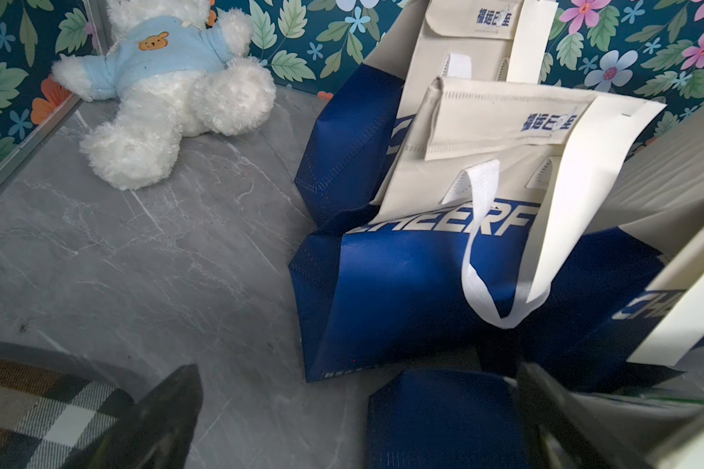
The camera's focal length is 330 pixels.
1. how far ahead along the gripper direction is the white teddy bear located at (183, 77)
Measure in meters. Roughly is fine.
About 0.33 meters along the axis.
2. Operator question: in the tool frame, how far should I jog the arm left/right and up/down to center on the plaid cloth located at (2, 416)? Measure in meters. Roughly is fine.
Aligning the claw with the plaid cloth located at (2, 416) in the gripper's own frame takes 0.21 meters left and 0.11 meters down.
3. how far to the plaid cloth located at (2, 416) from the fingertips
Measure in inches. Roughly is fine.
Around 10 inches, I'd say.
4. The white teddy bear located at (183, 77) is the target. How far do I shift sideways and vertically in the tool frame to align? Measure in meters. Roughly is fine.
The sideways and vertical offset from the gripper's axis to the white teddy bear located at (183, 77) is 0.20 meters left and 0.04 meters up.
